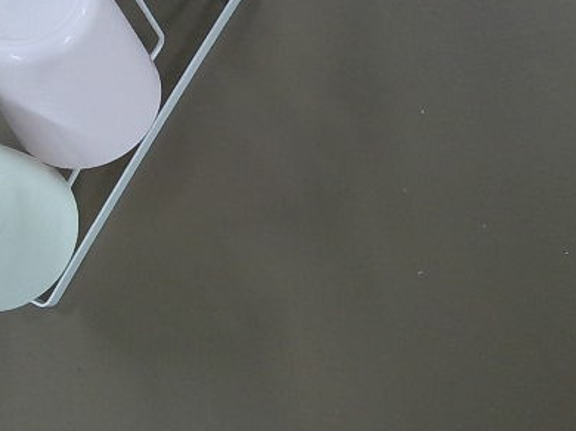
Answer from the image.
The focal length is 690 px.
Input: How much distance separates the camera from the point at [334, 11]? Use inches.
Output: Around 16.1 inches.
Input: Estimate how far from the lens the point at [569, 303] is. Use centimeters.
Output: Around 38.8 centimeters.
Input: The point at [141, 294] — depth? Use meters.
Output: Around 0.386 meters.
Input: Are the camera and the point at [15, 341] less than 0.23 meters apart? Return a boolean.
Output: False
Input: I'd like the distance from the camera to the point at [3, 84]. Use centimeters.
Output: Around 25.9 centimeters.
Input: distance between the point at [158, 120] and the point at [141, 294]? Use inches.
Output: Around 4.0 inches.
